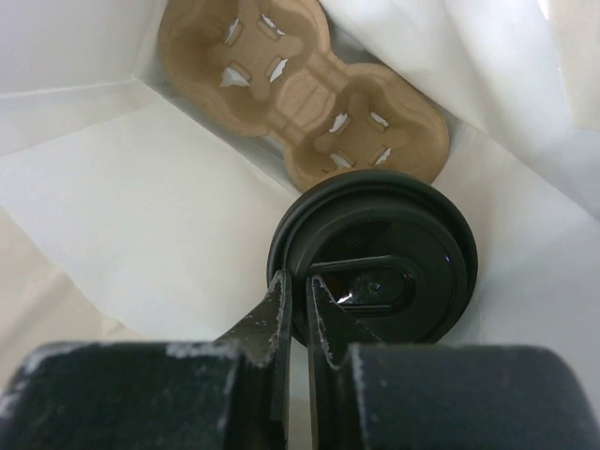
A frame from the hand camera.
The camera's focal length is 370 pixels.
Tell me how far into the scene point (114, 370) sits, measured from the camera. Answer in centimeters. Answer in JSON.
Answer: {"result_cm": 3.3}
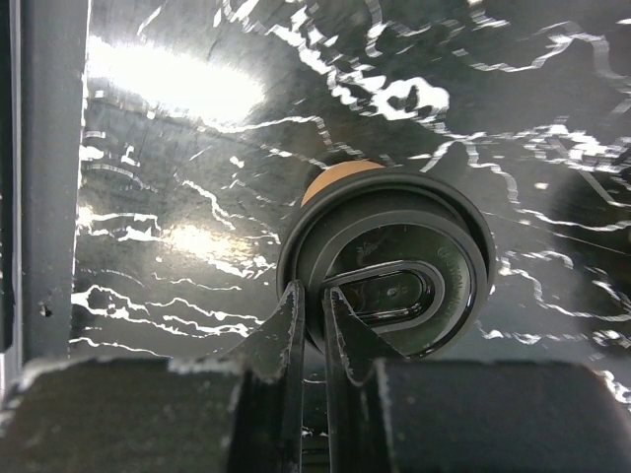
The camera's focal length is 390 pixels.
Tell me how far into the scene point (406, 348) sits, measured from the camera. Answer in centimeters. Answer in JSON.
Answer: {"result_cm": 15.1}
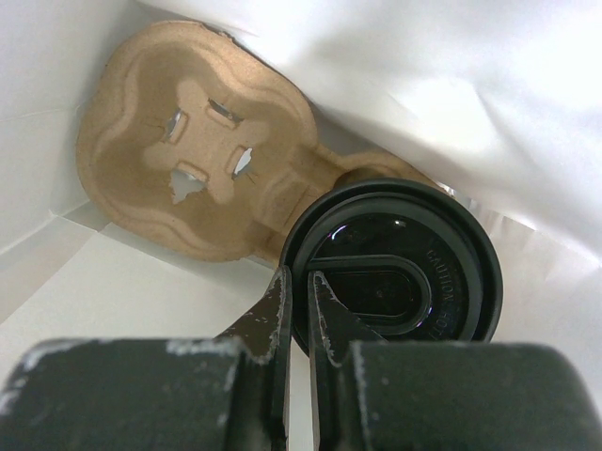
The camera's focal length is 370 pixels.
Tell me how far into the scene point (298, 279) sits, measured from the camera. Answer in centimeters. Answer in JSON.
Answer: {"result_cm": 15.2}
